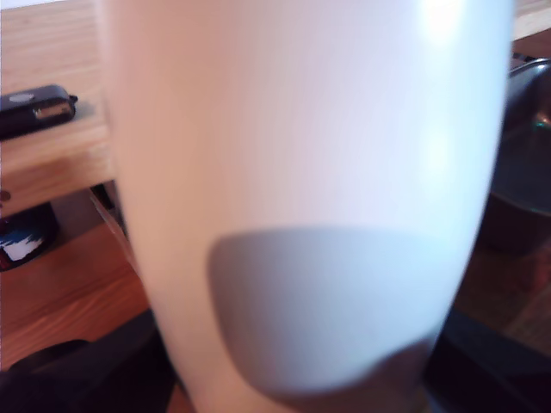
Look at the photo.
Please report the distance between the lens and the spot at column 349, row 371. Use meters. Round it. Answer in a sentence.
Seen from the camera, the spot at column 349, row 371 lies at a depth of 0.08 meters.
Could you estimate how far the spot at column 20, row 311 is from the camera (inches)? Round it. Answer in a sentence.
The spot at column 20, row 311 sits 10 inches from the camera.
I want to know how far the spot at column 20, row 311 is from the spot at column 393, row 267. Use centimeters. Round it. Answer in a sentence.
The distance separating the spot at column 20, row 311 and the spot at column 393, row 267 is roughly 28 centimeters.
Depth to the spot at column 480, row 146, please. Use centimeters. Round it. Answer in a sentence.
The depth of the spot at column 480, row 146 is 6 centimeters.
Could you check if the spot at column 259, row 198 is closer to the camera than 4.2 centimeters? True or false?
False.
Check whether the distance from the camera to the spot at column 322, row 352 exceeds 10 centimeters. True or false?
False.
